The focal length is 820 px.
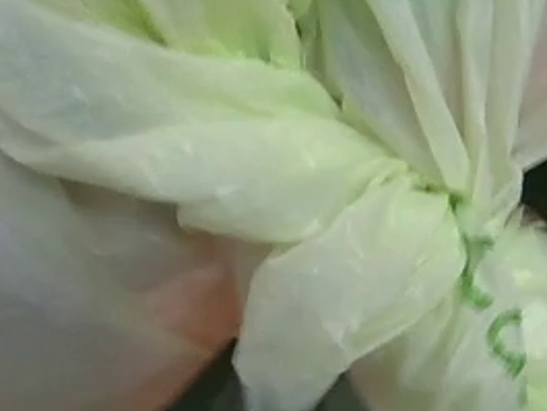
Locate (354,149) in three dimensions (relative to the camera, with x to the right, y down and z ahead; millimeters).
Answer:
(13, -9, 129)

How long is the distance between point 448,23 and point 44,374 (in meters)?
0.086

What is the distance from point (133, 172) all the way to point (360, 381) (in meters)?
0.047

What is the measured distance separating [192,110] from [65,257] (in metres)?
0.031

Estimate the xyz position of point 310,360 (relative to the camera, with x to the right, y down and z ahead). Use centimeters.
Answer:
(0.5, 2.2, 11.6)

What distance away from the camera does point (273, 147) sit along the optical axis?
0.123m

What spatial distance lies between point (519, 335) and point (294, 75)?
5.7 centimetres

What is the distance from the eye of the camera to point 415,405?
12.6 cm

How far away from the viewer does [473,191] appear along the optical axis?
5.23 inches

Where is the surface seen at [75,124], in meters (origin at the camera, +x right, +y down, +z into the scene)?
(-0.029, -0.012, 0.121)

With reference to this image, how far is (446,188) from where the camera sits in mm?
132

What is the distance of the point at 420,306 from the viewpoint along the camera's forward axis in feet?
0.408

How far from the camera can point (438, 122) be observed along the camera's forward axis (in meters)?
0.130

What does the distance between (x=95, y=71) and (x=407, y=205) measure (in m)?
0.051

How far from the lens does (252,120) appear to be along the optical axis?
125 millimetres

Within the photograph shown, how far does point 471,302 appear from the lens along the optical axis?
130mm

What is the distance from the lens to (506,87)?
13.3 centimetres
